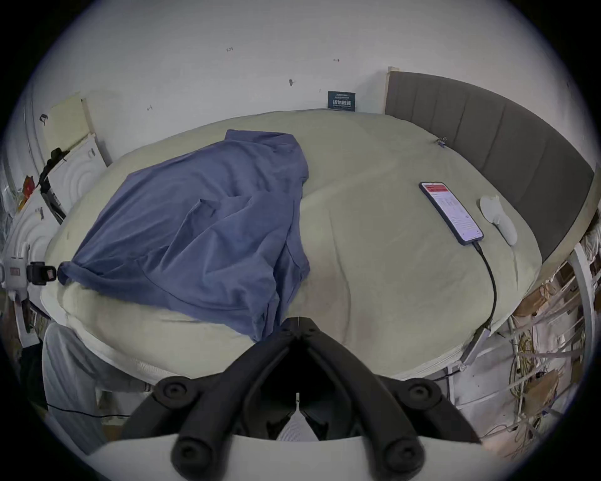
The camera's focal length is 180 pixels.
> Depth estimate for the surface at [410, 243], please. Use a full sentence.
From the lens, the surface at [410, 243] is about 0.226 m away.
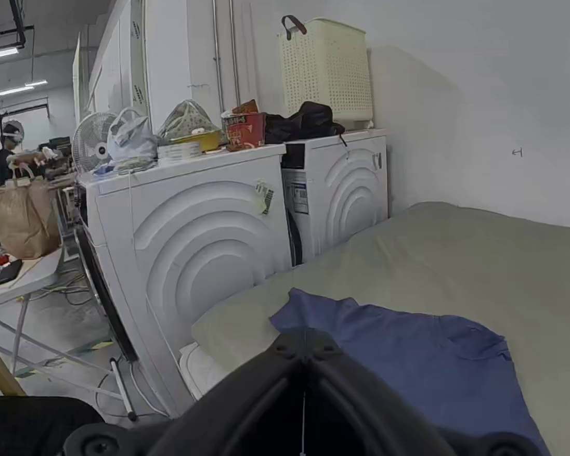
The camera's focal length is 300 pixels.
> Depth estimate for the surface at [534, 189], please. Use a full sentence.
From the lens, the surface at [534, 189] is about 0.908 m away.
